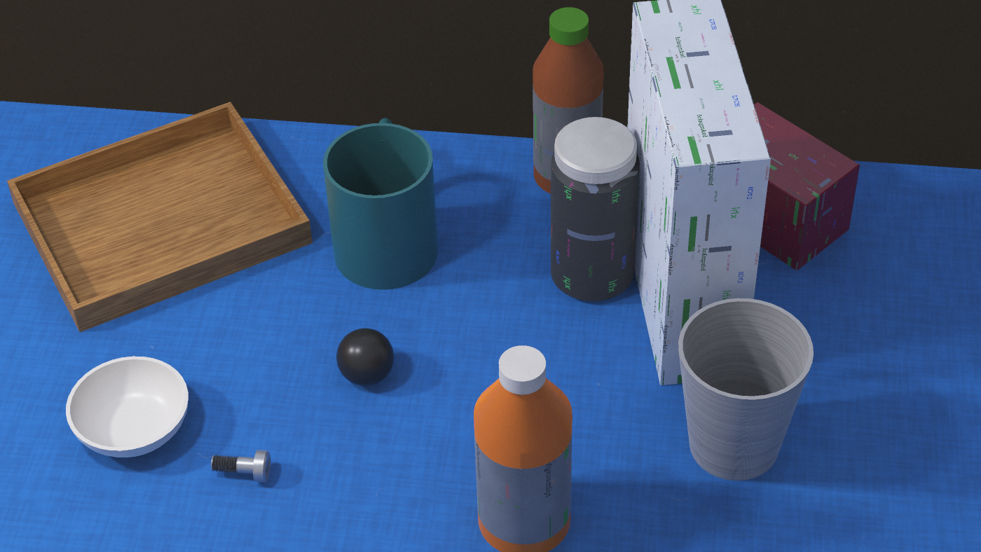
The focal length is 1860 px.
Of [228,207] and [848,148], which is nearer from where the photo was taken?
[228,207]

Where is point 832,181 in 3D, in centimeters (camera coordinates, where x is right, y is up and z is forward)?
(26.1, 7.2, 142.2)

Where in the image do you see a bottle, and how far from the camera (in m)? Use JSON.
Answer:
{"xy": [563, 85], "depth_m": 1.437}

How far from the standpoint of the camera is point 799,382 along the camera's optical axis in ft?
4.075

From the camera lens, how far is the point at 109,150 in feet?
5.041

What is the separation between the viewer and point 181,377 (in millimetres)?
1358

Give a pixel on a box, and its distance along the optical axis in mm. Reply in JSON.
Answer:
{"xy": [692, 169], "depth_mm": 1221}

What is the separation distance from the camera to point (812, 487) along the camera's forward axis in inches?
51.74

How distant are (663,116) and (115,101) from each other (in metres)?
0.998

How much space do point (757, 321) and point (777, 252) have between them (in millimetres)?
174

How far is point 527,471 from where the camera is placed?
1.209m

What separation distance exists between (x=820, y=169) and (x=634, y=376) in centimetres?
21.9

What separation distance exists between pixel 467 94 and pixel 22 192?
62.2 centimetres

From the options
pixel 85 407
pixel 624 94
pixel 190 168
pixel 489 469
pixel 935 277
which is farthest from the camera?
pixel 624 94

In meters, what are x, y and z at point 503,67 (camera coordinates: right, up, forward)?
(0.014, 0.222, 1.980)

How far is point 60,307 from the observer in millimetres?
1448

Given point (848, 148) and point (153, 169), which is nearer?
point (153, 169)

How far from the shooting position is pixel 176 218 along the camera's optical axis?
1.509 meters

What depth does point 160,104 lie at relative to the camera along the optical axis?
81.99 inches
